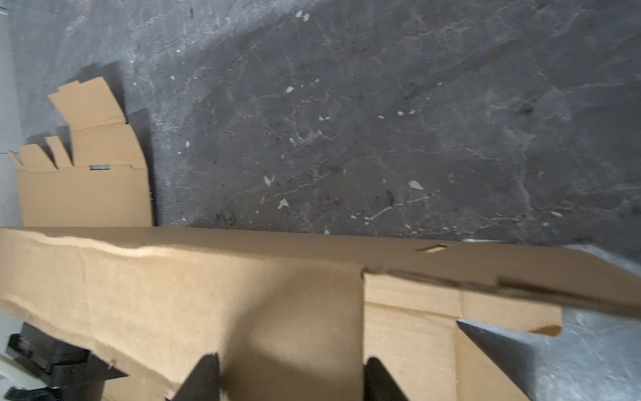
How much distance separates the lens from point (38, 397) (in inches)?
8.63

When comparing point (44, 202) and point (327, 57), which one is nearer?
point (327, 57)

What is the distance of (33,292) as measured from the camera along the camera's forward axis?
171mm

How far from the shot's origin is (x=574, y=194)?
18.7 cm

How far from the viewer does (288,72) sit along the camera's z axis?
0.26 m

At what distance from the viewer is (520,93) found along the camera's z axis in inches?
7.54

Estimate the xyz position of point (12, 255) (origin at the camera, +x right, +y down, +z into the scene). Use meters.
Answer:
(-0.195, 0.032, 0.187)

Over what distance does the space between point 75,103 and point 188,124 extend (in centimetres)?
21.2

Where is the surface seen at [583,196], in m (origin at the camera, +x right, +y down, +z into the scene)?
(0.137, -0.003, 0.185)

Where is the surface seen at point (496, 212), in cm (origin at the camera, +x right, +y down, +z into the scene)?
(10.4, 0.7, 20.5)

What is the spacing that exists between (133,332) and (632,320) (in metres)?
0.23

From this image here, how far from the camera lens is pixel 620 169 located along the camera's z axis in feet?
0.58

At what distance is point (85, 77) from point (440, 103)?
0.47m

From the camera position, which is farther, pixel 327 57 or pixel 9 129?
pixel 9 129

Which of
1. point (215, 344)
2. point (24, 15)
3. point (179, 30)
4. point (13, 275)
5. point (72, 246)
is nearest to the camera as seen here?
point (215, 344)

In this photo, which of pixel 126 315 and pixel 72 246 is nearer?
pixel 126 315

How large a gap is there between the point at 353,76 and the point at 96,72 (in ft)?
1.22

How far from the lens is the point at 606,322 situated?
189 mm

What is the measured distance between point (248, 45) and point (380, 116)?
13.6 centimetres

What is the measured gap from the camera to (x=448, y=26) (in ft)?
0.67

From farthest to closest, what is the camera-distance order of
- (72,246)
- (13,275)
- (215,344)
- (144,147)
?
(144,147), (13,275), (72,246), (215,344)

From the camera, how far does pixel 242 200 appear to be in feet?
0.99

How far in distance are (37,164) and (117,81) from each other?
0.936ft
